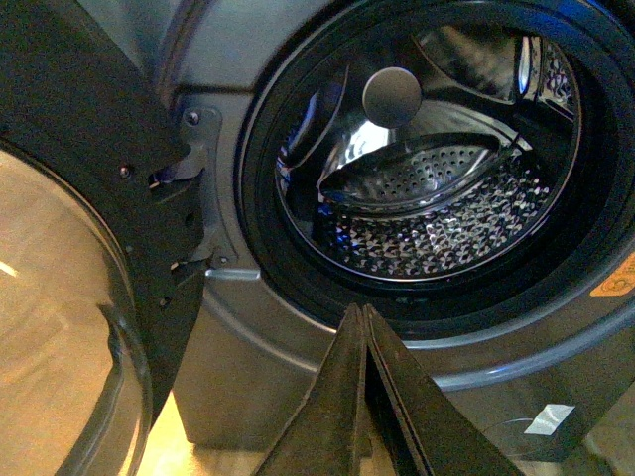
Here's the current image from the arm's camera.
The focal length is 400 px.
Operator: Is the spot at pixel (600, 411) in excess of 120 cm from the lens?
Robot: no
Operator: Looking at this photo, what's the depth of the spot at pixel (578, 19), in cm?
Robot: 26.9
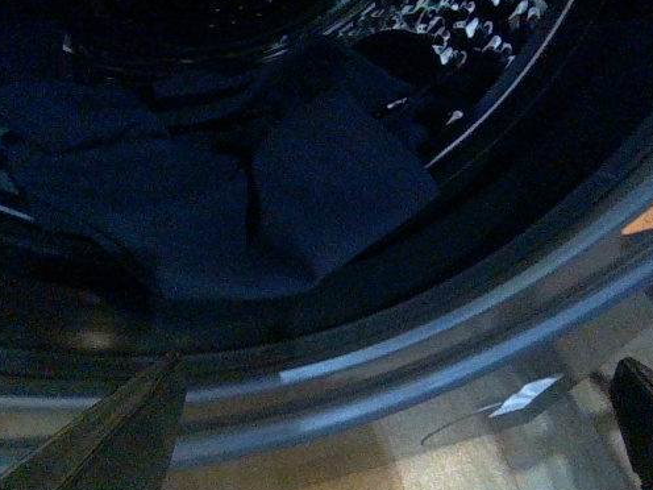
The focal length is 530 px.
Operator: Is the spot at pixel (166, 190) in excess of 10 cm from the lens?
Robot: yes
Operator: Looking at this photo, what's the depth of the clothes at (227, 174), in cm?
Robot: 29.4
